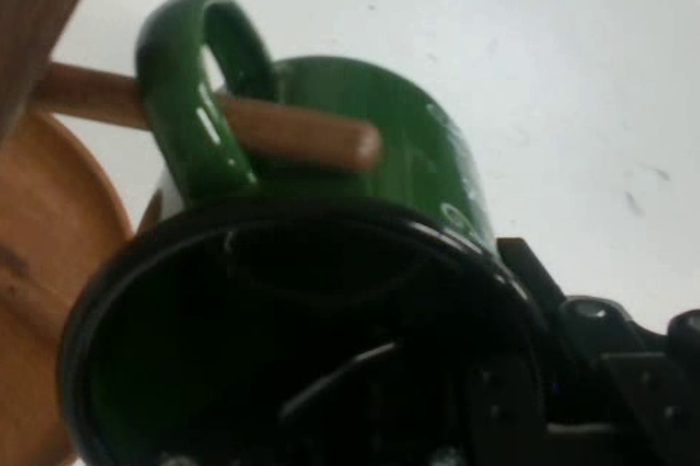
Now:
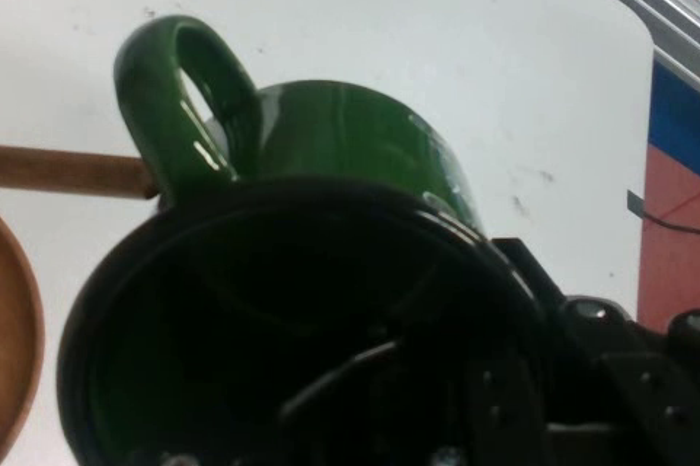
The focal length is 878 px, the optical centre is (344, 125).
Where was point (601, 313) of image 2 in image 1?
on the gripper
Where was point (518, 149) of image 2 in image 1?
[633, 142]
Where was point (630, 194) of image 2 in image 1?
out of view
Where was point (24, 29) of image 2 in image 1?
out of view
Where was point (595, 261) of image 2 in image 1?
out of view
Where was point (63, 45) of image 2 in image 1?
out of view
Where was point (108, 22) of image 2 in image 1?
out of view
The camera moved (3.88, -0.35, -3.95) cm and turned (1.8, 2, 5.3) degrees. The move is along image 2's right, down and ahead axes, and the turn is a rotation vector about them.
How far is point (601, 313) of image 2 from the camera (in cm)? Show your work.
Match in image 1: it moves with the camera, so can't triangulate
Estimated depth ~ 14.0 cm
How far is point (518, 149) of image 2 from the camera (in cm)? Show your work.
Match in image 1: (633, 142)
Lens distortion: small
Without the rotation = (633, 142) rotated by (-1.8, -2, -5.3) degrees = (601, 144)
Parallax in x = 601 - 518 = 83 px
Pixels from centre = 601 - 344 = 257 px
Depth = (focal length * move right - pixels from centre * move ahead) / parallax = (878 * 3.88 - 257 * (-3.95)) / 83 = (3406.64 - (-1015.15)) / 83 = 4421.79 / 83 = 53.3 cm
